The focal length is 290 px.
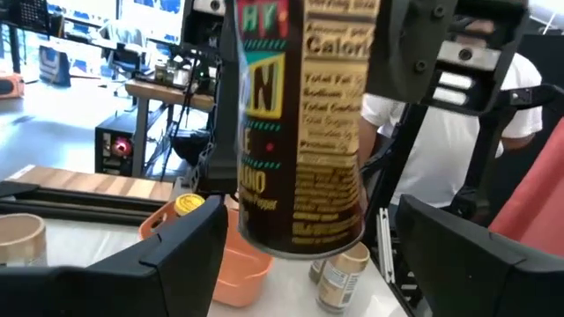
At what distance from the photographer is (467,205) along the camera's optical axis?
634 millimetres

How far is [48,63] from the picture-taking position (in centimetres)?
356.2

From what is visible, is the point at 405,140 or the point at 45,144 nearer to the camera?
the point at 405,140

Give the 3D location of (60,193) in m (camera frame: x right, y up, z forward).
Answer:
(-0.433, -0.062, 0.544)

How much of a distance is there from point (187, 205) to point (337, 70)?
0.420 m

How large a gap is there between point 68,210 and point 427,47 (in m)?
0.608

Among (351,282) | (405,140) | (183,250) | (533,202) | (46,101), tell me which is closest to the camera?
(183,250)

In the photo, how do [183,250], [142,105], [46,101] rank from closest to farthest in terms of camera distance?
[183,250] < [142,105] < [46,101]

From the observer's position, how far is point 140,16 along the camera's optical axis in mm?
3270

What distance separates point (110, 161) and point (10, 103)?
2.161 meters

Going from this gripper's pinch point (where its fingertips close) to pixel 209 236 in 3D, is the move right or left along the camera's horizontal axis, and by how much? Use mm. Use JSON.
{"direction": "left", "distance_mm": 32}

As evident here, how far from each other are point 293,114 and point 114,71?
4.243 m

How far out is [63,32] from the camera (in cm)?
331.7

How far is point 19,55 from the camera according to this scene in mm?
3444

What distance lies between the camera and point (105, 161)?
2.009 m

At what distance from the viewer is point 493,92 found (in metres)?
0.150

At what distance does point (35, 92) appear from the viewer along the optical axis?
360.1 cm

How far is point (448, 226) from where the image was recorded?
0.251 feet

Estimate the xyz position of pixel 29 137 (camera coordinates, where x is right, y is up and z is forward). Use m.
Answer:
(-2.257, 0.208, 2.497)

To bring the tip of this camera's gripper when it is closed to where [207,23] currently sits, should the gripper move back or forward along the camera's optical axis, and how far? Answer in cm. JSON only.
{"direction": "forward", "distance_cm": 7.6}

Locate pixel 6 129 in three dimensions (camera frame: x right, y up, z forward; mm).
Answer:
(-2476, 280, 2517)

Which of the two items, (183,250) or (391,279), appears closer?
(183,250)

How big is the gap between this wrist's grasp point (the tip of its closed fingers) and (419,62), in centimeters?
8.9

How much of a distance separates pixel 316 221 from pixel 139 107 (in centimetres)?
200.7

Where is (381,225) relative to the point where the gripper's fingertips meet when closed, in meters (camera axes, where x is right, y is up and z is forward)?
(0.200, -0.122, 0.511)

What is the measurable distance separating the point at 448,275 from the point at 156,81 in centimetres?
211.3

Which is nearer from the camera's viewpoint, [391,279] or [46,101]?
[391,279]
